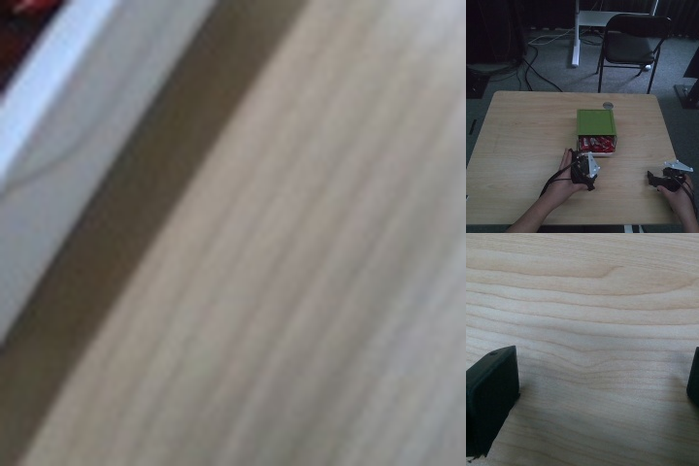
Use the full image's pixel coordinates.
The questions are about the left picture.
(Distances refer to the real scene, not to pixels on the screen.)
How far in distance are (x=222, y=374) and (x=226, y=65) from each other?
0.205 feet

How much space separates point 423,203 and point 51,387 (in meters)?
0.072

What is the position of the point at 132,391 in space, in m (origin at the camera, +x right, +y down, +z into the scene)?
(-0.018, 0.028, 0.167)

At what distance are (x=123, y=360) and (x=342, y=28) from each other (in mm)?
73

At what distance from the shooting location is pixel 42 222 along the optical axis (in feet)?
0.412

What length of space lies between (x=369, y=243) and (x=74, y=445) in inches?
2.40

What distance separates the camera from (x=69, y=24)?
0.122 m

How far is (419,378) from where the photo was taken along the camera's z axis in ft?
0.499

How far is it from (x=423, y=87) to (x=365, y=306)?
4.1cm

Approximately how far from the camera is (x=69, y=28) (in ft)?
0.399

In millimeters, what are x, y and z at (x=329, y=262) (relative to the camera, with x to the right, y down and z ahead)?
(16, 5, 165)

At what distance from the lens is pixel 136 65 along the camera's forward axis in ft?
0.426

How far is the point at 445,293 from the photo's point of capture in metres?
0.157

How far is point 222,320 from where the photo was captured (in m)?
0.168

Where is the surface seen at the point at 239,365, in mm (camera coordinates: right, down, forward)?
(1, 22, 163)

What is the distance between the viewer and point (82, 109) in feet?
0.409

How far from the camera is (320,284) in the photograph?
16.4cm
